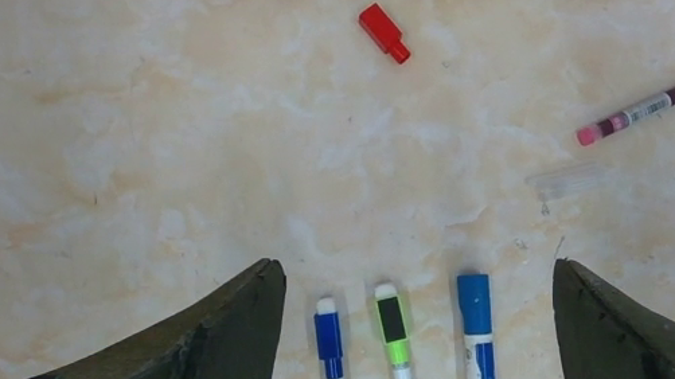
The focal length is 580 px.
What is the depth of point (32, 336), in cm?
28.4
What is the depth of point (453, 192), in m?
0.321
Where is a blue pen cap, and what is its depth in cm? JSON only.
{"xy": [473, 297], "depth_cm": 30.1}
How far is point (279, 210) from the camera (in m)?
0.308
